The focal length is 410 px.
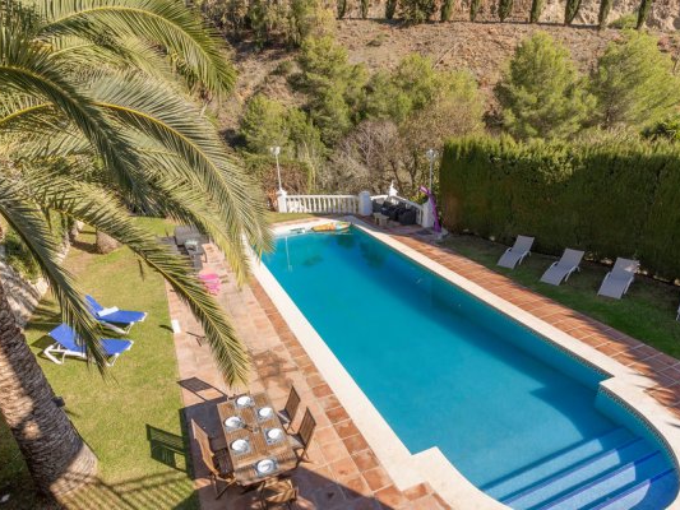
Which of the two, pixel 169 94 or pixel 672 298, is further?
pixel 672 298

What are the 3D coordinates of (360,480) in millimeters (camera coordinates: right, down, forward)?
(265, 2962, 5381)

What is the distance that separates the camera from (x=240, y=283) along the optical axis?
4.61 m

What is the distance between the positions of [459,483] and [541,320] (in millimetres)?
5088

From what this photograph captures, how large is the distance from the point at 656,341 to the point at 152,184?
31.2 ft

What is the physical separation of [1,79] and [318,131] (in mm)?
29617

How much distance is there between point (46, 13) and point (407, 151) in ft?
68.4

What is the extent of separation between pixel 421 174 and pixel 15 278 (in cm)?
1908

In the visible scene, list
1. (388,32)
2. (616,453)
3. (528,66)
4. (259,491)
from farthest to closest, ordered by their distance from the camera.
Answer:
1. (388,32)
2. (528,66)
3. (616,453)
4. (259,491)

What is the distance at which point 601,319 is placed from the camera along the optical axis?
915 cm

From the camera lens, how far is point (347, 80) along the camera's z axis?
33.2 meters

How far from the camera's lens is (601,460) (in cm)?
618

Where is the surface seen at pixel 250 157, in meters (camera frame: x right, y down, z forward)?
(-5.08, -5.54, 23.08)

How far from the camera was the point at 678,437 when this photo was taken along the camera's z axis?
588cm

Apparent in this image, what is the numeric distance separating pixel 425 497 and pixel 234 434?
8.43ft

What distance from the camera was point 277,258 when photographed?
15990 millimetres

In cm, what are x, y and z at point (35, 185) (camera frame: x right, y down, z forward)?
(-303, -69, 400)

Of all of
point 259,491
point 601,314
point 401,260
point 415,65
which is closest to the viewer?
point 259,491

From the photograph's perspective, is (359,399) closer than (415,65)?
Yes

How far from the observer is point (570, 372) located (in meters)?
8.04

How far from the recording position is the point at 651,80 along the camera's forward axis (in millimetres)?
23758

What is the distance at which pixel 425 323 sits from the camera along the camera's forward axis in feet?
35.0

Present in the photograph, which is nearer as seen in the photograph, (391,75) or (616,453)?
(616,453)
